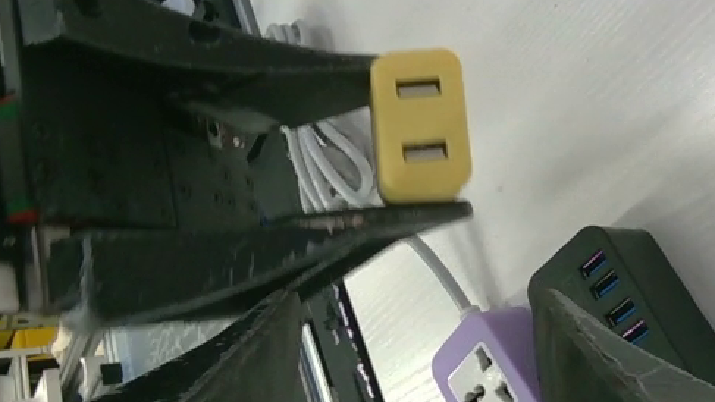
Operator: From the camera's view, does the small purple power strip at (482, 360) sit to the right or to the left of the black plastic power strip at (608, 270)? Answer in JSON.
Robot: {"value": "left"}
Operator: Starting from the black plastic power strip at (608, 270), which way in the image do you go to reach the small purple power strip at (482, 360): up or down? Answer in JSON.
Robot: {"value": "down"}
Operator: Does moving the gripper forward 11 cm result in the fingertips stopping short of the black plastic power strip at (608, 270)? Answer in JSON.
Robot: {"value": false}
